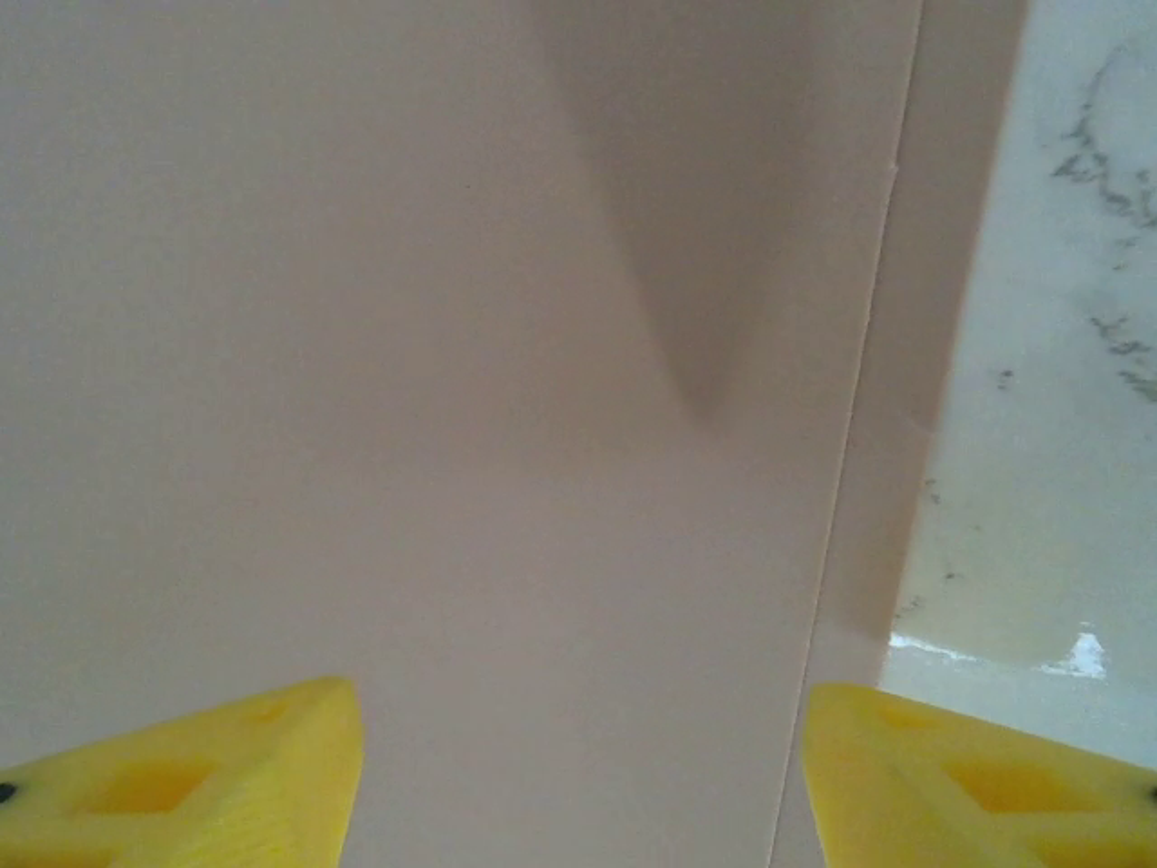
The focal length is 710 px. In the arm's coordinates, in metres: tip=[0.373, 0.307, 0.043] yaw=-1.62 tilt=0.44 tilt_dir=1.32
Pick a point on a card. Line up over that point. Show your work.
Card: pixel (452, 362)
Where the gripper would land: (655, 606)
Error right in the image ≈ -0.035 m
Error up in the image ≈ 0.037 m
Image right, in the arm's axes = (cos(yaw), sin(yaw)) = (cos(-1.62), sin(-1.62)) = (-0.049, -0.999)
Image up, in the arm's axes = (-sin(yaw), cos(yaw)) = (0.999, -0.049)
Move = error right × image right + error up × image up = -0.035 × (-0.049, -0.999) + 0.037 × (0.999, -0.049) = (0.039, 0.033) m
Target = tip + move = (0.373, 0.307) + (0.039, 0.033) = (0.412, 0.340) m
Distance to move = √(0.039² + 0.033²) = 0.051 m
Already lined up (within 0.02 m)? 0.051 ≥ 0.02, so no
